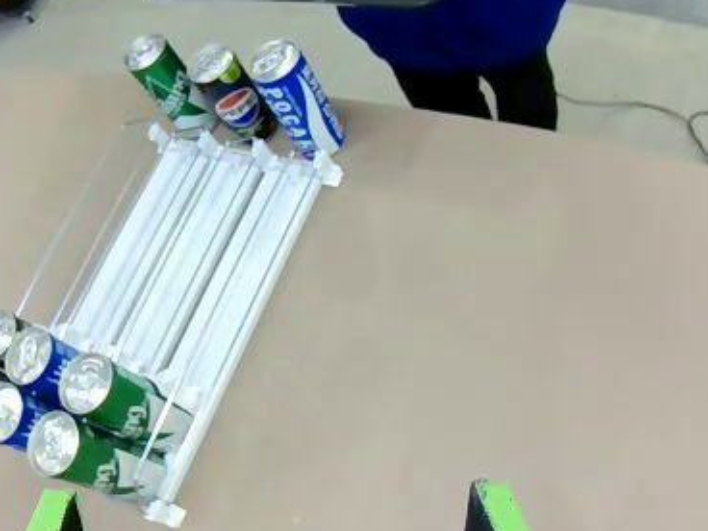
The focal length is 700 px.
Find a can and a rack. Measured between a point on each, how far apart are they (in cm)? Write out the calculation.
Can: pixel (283, 75), depth ~ 61.5 cm
Rack: pixel (156, 278), depth ~ 72.5 cm
Difference across the image ~ 22.6 cm
Depth difference = 72.5 - 61.5 = 11.0 cm
Distance = sqrt(difference across the image**2 + depth difference**2) = sqrt(22.6**2 + 11.0**2) = 25.1 cm
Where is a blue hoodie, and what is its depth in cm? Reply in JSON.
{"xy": [497, 14], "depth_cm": 85.5}
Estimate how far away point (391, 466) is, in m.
0.556
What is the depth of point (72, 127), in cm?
91.0
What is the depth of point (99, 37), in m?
2.435
